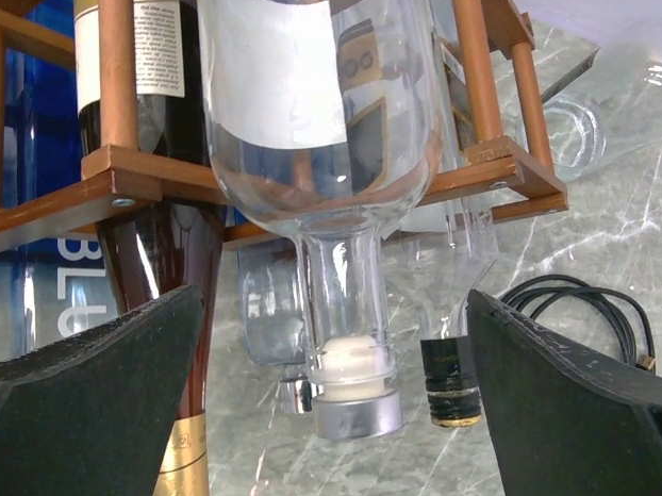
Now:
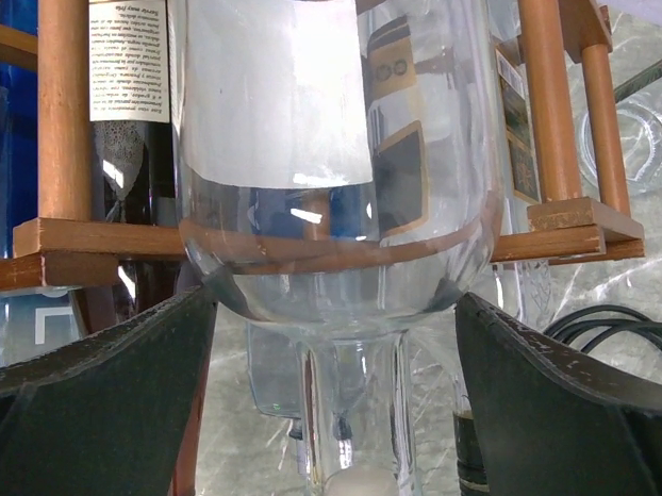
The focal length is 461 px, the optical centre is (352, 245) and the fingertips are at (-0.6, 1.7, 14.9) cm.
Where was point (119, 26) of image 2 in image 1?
[144, 21]
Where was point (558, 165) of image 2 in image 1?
[485, 115]
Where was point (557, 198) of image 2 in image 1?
[485, 139]
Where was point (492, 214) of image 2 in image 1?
[433, 149]
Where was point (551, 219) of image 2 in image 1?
[482, 155]
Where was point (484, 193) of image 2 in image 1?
[430, 130]
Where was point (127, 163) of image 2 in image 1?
[151, 126]
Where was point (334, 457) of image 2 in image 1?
[327, 328]
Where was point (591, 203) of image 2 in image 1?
[508, 142]
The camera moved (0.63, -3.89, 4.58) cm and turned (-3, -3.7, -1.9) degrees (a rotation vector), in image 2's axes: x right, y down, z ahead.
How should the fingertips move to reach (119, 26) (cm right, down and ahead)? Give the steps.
In image 1: (144, 21)
Lens distortion: small
Corrected for the turn = (144, 21) rotated by (3, 3.7, 1.9) degrees = (182, -10)
Shift in x = 182 - 119 = 63 px
Pixels from centre = 182 - 352 = -170 px
Depth = (focal length × move right - pixels from centre × move ahead) / shift = (461 × 0.63 - (-170) × 4.58) / 63 = (290.43 - (-778.6)) / 63 = 1069.03 / 63 = 17.0 cm
Right of the camera ≈ -8.7 cm
Down from the camera ≈ -8.2 cm
From the fingertips = (right, down, depth) - fingertips = (-8.7, -8.2, 17.0) - (-0.6, 1.7, 14.9) = (-8.1, -9.9, 2.1) cm
Between the fingers? no
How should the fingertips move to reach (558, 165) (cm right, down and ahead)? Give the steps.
In image 1: (485, 115)
Lens distortion: small
Corrected for the turn = (485, 115) rotated by (3, 3.7, 1.9) degrees = (525, 91)
Shift in y = 91 - 165 = -74 px
Pixels from centre = 91 - 245 = -154 px
Depth = (focal length × move down - pixels from centre × move ahead) / shift = (461 × (-3.89) - (-154) × 4.58) / (-74) = (-1793.29 - (-705.32)) / (-74) = -1087.97 / (-74) = 14.7 cm
Right of the camera = (x - centre x) × depth / focal length = (558 - 352) × 14.7 / 461 = 6.6 cm
Down from the camera = (y - centre y) × depth / focal length = (165 - 245) × 14.7 / 461 = -2.6 cm
From the fingertips = (right, down, depth) - fingertips = (6.6, -2.6, 14.7) - (-0.6, 1.7, 14.9) = (7.2, -4.3, -0.2) cm
Between the fingers? no
